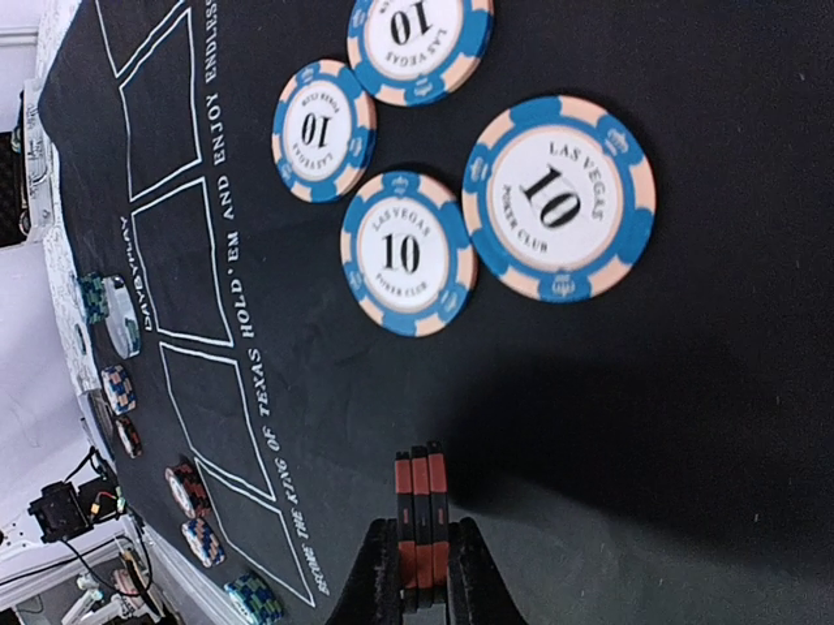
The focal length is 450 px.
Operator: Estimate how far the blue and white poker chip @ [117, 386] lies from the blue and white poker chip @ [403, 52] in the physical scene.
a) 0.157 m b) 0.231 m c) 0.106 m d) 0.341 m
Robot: d
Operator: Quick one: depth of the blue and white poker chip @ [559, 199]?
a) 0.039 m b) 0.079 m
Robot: b
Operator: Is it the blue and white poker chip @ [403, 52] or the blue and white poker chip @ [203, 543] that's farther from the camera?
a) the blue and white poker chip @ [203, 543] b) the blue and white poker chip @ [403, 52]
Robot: a
